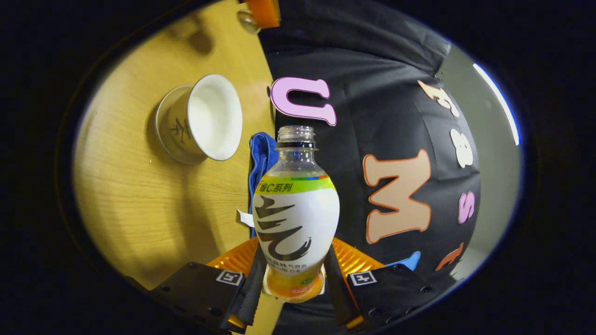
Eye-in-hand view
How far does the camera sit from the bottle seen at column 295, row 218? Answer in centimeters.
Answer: I'd estimate 8.0 centimeters.
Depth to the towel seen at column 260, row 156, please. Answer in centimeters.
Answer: 38.5 centimeters, roughly.
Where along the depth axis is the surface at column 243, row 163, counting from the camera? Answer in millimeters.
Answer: Maybe 346 millimeters.
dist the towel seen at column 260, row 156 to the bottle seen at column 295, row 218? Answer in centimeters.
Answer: Approximately 33.0 centimeters.
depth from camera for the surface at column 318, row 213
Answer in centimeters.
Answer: Somewhere near 8.4 centimeters.
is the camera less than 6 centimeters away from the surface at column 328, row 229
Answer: No
